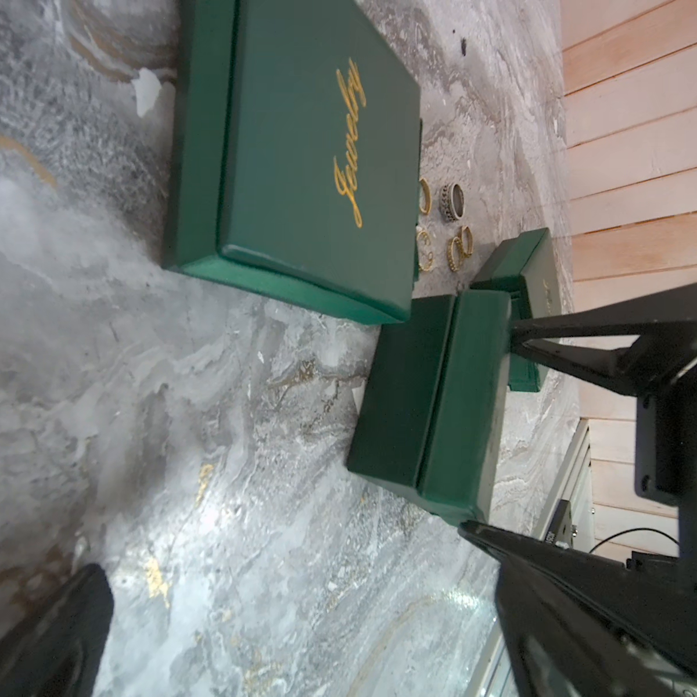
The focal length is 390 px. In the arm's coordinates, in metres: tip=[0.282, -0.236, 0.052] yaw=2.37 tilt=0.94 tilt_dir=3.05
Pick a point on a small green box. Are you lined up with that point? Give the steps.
Small green box: at (519, 269)
Where the gripper would land if lowered vertically: (216, 537)
Offset right in the picture ≈ 0.198 m
Offset up in the picture ≈ 0.110 m
Picture right, in the arm's axes = (cos(yaw), sin(yaw)) = (cos(2.37), sin(2.37)) = (-0.717, 0.697)
Picture up, in the arm's axes = (-sin(yaw), cos(yaw)) = (-0.697, -0.717)
Move = offset right × picture right + offset up × picture up = 0.198 × (-0.717, 0.697) + 0.110 × (-0.697, -0.717) = (-0.219, 0.059) m
New position = tip + move = (0.282, -0.236) + (-0.219, 0.059) = (0.063, -0.177) m
Length of the move = √((-0.219)² + 0.059²) = 0.227 m
Lined up (within 0.02 m)? 0.227 ≥ 0.02, so no
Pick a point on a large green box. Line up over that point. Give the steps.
Large green box: at (291, 223)
Where the gripper would land if lowered vertically: (216, 537)
Offset right in the picture ≈ -0.006 m, after correcting for the viewing angle (in raw pixels, the point is right of the landing spot)
Offset up in the picture ≈ 0.081 m
Picture right, in the arm's axes = (cos(yaw), sin(yaw)) = (cos(2.37), sin(2.37)) = (-0.717, 0.697)
Picture up, in the arm's axes = (-sin(yaw), cos(yaw)) = (-0.697, -0.717)
Move = offset right × picture right + offset up × picture up = -0.006 × (-0.717, 0.697) + 0.081 × (-0.697, -0.717) = (-0.052, -0.062) m
New position = tip + move = (0.282, -0.236) + (-0.052, -0.062) = (0.230, -0.298) m
Length of the move = √((-0.052)² + (-0.062)²) = 0.081 m
Already lined up (within 0.02 m)? 0.081 ≥ 0.02, so no
